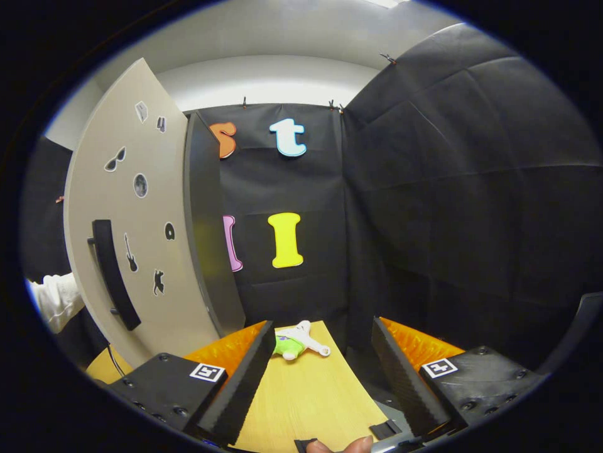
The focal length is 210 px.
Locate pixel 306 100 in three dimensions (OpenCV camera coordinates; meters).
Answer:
(0.009, -0.889, 1.035)

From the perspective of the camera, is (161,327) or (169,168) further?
(169,168)

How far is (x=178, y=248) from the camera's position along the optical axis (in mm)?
382

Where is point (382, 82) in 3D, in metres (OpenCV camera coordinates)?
(0.326, -0.711, 0.611)

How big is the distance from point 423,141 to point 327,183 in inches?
23.57

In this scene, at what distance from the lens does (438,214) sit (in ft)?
1.659

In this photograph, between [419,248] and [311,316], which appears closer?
[419,248]

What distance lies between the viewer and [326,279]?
3.528ft

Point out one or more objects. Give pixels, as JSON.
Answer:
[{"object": "white sleeve", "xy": [57, 299]}, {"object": "cabinet door", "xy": [135, 220]}, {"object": "wooden table", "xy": [305, 396]}]

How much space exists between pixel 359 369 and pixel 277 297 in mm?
783

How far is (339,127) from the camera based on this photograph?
1066mm

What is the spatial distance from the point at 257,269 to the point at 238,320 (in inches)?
14.52

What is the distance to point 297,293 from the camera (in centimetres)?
103.6

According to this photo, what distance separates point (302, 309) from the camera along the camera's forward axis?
3.441 ft

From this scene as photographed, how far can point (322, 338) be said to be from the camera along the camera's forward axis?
2.226 feet

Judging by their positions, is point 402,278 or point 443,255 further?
point 402,278

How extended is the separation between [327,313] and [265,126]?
4.095ft

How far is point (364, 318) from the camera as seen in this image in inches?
37.44
